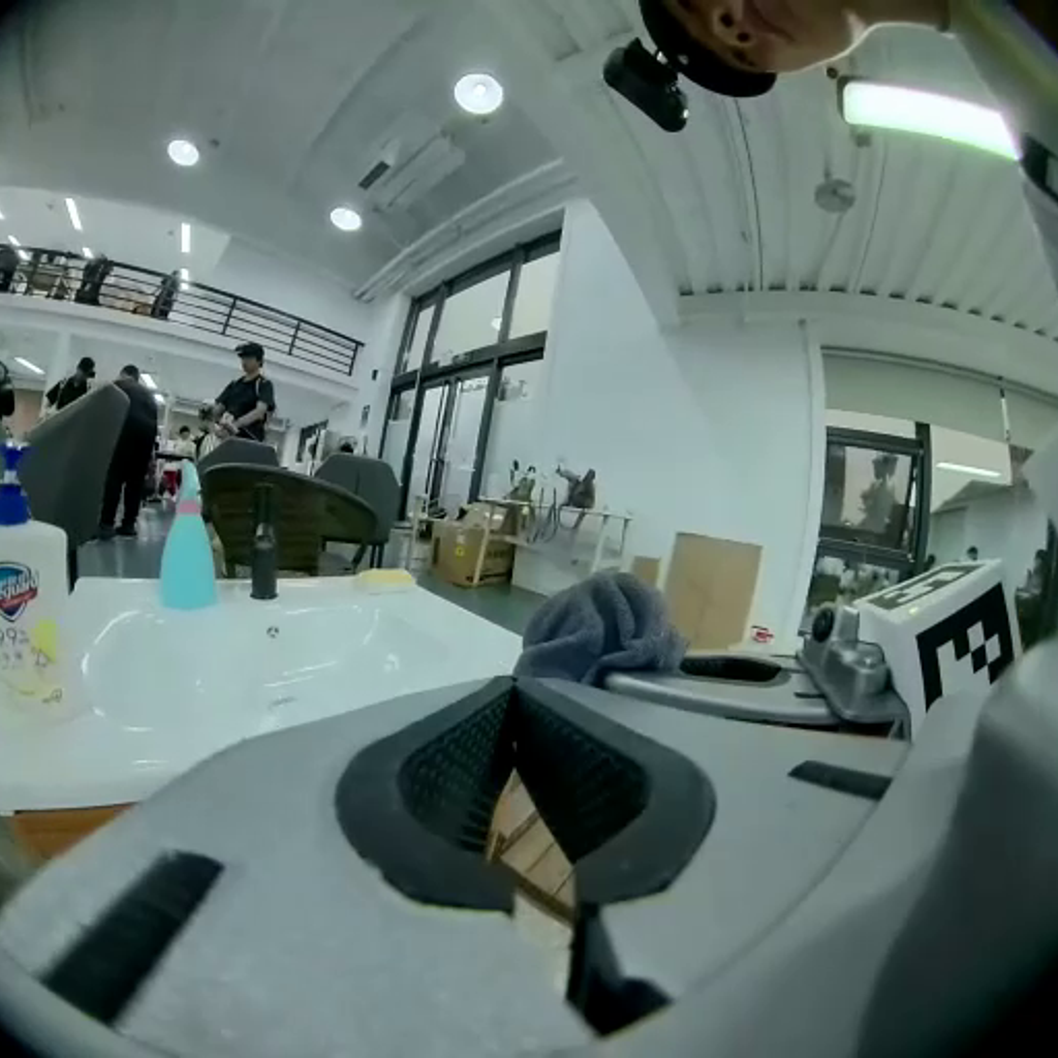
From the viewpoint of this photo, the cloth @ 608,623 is 15.3 cm away.
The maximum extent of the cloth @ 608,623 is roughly 7.8 cm.
